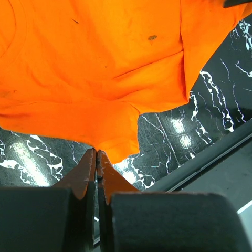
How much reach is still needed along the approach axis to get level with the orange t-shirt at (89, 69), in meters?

0.219 meters.

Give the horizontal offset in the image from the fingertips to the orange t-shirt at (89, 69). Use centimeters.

Left: 1.7 centimeters.

